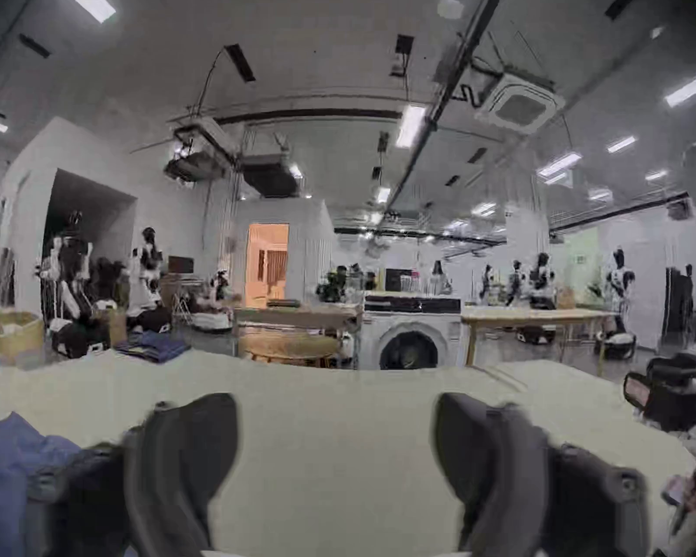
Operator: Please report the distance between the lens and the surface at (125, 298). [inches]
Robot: around 126.8 in
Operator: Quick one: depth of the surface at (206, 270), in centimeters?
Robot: around 535.4 cm
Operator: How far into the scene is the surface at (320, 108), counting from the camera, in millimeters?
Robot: around 3534 mm
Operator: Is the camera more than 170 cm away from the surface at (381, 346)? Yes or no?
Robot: no
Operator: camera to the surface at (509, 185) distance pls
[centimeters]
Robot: around 570.4 cm
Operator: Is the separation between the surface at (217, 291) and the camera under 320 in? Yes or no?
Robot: yes
